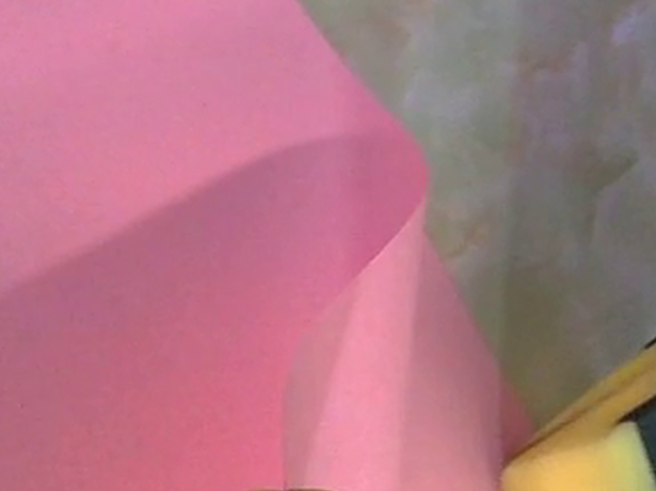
How far off is the spot at (501, 222) from whoever took this picture?
1. 313 millimetres
2. 560 millimetres
3. 175 millimetres
3
Camera distance of the spot at (403, 161)?
1. 250 millimetres
2. 164 millimetres
3. 108 millimetres
4. 381 millimetres
2
Report the depth value at the spot at (302, 350).
1. 89 millimetres
2. 145 millimetres
2
The spot at (531, 345) or the spot at (152, 46): which one is nearer the camera?
1. the spot at (531, 345)
2. the spot at (152, 46)
2
the depth at the spot at (465, 21)?
1. 72 millimetres
2. 114 millimetres
3. 181 millimetres
4. 287 millimetres
3
how far away is the spot at (316, 21) from the camera in this shot
1. 231 millimetres
2. 160 millimetres
2
